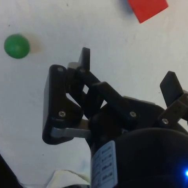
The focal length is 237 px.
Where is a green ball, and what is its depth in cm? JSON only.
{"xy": [16, 46], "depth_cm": 41.9}
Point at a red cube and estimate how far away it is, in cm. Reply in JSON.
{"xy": [147, 8], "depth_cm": 36.6}
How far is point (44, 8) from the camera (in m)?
0.412
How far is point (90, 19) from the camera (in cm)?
42.7
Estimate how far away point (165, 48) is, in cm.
47.2
